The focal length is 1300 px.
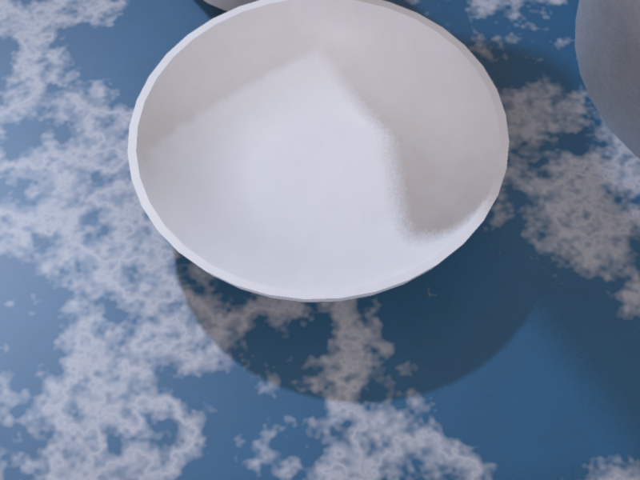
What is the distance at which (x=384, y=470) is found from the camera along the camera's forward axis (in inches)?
16.91

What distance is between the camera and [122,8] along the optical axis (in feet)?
1.770

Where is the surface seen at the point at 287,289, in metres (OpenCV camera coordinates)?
(-0.011, 0.016, 0.429)

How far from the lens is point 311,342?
455 millimetres

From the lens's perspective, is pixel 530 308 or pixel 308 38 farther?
pixel 308 38

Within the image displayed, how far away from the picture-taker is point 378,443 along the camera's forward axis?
0.435 meters

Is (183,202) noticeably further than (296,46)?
No

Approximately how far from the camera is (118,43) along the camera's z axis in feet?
1.737

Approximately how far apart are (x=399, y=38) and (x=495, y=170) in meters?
0.074

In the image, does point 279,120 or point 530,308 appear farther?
point 279,120

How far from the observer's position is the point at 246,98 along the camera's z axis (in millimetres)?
502

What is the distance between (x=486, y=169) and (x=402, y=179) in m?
0.037

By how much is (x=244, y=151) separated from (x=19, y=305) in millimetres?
101

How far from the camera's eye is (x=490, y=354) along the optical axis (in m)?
0.452

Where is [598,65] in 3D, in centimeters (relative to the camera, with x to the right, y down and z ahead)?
(10.5, -6.6, 49.2)

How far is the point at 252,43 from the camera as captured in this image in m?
0.501

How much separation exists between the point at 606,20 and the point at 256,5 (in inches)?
5.14

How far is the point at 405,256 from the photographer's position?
18.10 inches

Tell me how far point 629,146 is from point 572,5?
7.4 cm

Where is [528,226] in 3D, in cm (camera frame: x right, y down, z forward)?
(7.7, -0.5, 47.9)

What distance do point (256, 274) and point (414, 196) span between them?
0.069m
